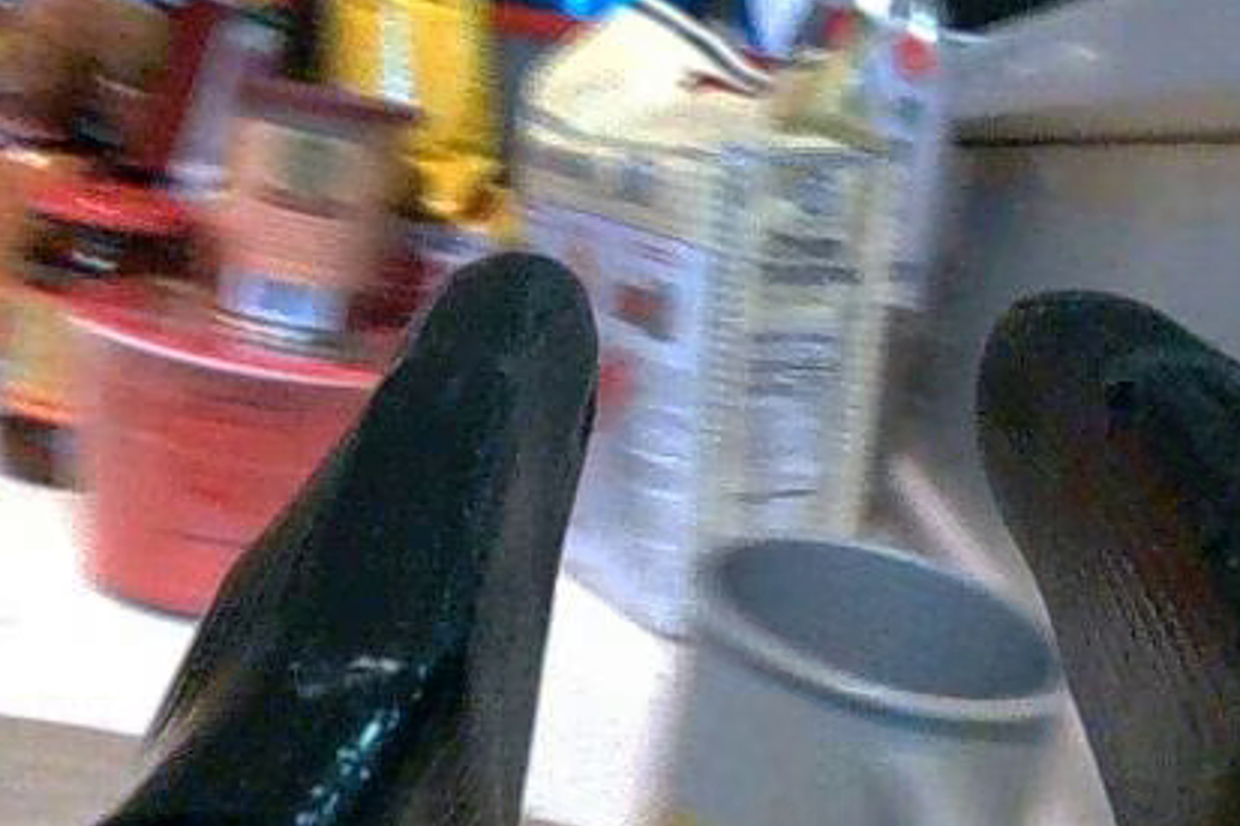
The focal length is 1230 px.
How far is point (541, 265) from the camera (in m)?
0.10
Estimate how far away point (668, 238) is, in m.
0.40
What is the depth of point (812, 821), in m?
0.22
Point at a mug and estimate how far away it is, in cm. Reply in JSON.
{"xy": [854, 743], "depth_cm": 21.3}
